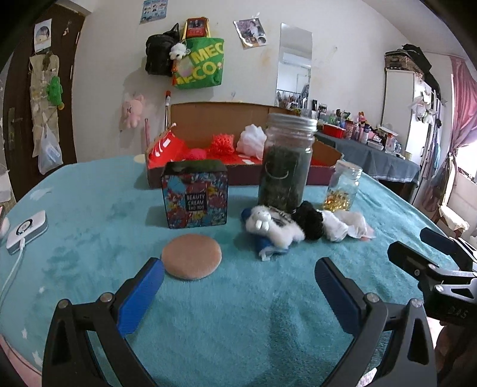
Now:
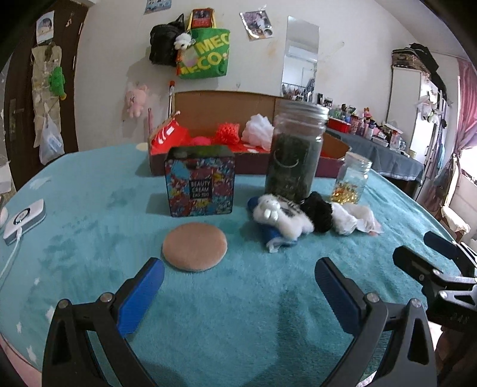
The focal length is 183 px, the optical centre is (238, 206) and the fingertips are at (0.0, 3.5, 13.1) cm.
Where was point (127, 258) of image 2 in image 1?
[128, 267]
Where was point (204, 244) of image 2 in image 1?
[200, 254]
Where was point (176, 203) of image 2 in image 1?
[173, 216]
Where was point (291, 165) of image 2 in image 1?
[281, 177]
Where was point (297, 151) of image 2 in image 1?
[287, 163]
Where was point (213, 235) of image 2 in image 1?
[208, 245]
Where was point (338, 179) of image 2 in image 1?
[330, 187]
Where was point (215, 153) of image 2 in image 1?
[208, 168]
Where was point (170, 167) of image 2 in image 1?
[167, 182]
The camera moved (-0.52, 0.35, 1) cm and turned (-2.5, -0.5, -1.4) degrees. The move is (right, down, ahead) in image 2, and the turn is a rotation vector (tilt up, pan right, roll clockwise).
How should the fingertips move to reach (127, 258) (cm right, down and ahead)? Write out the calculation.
In image 1: (128, 267)
Lens distortion: too large to triangulate
Depth ≈ 13.2 cm
Right of the camera ≈ -9.6 cm
Down from the camera ≈ 4.5 cm
Offset = (right, down, depth) - fingertips = (-9.6, 4.5, 13.2) - (0.0, 3.5, 13.1) = (-9.6, 1.0, 0.1) cm
Would closing now pinch that exact spot? no
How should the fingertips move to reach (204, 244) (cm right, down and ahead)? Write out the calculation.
In image 1: (200, 254)
Lens distortion: small
With the camera's turn undone = (200, 254) rotated by (2.5, 0.5, 1.4) degrees = (201, 245)
Parallax in x = 201 - 204 = -3 px, too small to triangulate
Depth ≈ 14.8 cm
Right of the camera ≈ -2.9 cm
Down from the camera ≈ 3.1 cm
Offset = (right, down, depth) - fingertips = (-2.9, 3.1, 14.8) - (0.0, 3.5, 13.1) = (-2.9, -0.4, 1.7) cm
Would closing now pinch that exact spot? no
